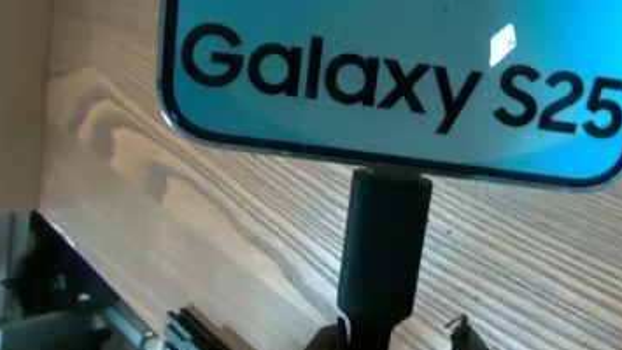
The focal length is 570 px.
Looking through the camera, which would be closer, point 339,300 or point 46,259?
point 339,300

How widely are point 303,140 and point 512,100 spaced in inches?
1.20

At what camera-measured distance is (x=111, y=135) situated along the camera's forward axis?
0.69 meters

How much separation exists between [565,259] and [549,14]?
0.25 meters

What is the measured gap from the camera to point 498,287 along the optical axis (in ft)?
1.06

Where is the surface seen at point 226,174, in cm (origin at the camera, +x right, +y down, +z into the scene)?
(-7.2, -0.1, 52.1)

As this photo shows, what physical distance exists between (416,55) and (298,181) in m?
0.37

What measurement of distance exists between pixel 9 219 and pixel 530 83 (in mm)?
2416

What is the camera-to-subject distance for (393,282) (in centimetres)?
9.0

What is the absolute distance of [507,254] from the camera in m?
0.32

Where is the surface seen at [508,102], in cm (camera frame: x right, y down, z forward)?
(2.8, -1.0, 7.7)

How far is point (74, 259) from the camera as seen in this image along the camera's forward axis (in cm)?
232.3

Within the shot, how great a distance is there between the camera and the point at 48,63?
2.676 feet

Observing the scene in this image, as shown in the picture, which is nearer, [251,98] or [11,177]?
[251,98]

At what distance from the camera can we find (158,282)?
629 millimetres

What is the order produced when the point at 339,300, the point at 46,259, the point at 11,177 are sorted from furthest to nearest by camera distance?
the point at 46,259, the point at 11,177, the point at 339,300

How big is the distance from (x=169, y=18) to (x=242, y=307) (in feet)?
1.51

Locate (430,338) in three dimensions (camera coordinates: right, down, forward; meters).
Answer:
(0.078, 0.106, 0.365)

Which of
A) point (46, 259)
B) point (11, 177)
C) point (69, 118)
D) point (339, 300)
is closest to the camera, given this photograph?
point (339, 300)

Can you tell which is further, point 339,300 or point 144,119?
point 144,119

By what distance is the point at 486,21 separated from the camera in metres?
0.07

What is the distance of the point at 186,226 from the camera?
57.9 cm

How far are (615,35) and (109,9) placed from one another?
26.68 inches
